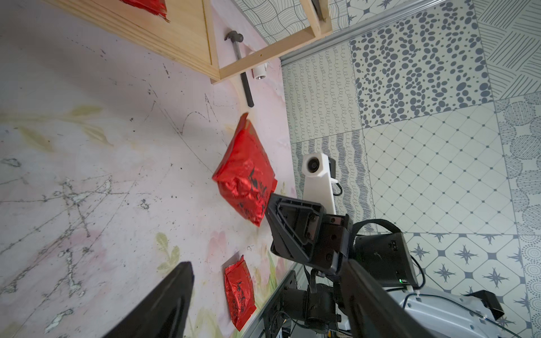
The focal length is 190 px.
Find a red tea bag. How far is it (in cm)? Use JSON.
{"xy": [239, 286], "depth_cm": 34.0}
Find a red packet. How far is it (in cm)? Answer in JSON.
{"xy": [243, 176], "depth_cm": 12.8}
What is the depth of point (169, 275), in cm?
8.1
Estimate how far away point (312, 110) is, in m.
0.788
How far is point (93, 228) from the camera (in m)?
0.190
